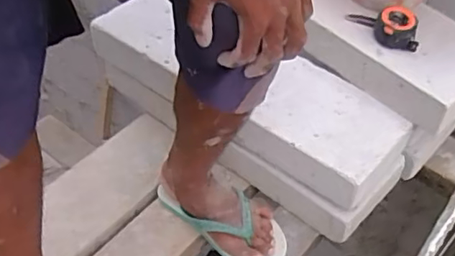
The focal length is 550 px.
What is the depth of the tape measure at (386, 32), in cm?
93.0
